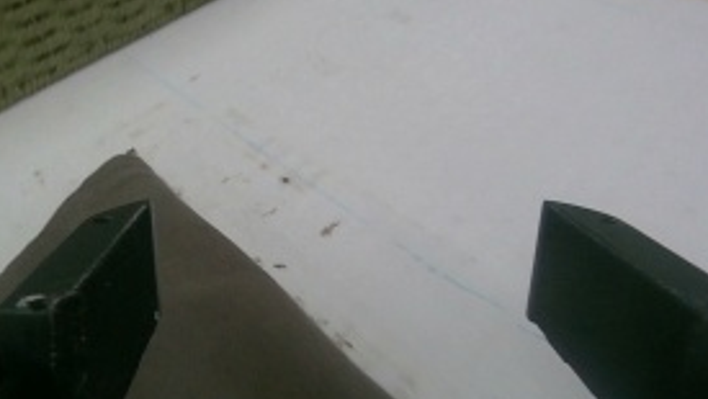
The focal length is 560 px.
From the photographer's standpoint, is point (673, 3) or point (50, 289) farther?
point (673, 3)

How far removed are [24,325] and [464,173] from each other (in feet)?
0.57

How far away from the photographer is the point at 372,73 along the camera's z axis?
0.27m

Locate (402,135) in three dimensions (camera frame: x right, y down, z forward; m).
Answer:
(0.019, -0.026, 0.233)

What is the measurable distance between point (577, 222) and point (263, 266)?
120mm

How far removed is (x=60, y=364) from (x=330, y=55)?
23.5 centimetres

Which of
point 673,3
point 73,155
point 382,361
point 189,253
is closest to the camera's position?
point 382,361

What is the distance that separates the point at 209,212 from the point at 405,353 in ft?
0.31

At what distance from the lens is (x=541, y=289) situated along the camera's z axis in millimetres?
108

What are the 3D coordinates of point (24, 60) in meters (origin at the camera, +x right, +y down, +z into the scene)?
(-0.168, -0.071, 0.269)

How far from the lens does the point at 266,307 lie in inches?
6.83

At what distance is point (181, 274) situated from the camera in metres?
0.19

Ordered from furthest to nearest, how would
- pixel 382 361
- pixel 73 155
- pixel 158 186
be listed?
1. pixel 73 155
2. pixel 158 186
3. pixel 382 361

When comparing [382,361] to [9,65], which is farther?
[9,65]

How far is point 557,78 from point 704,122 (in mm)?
56

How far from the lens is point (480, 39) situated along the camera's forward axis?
276mm

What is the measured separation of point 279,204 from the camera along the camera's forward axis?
0.21 m

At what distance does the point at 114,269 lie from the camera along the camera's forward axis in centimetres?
8.1

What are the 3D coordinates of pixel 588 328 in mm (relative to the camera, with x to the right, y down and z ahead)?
(37, 20, 92)

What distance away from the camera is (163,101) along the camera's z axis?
0.871 feet

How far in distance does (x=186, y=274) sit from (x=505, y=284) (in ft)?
0.34

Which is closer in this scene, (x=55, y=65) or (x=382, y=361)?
(x=382, y=361)

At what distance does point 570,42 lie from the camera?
0.878 ft
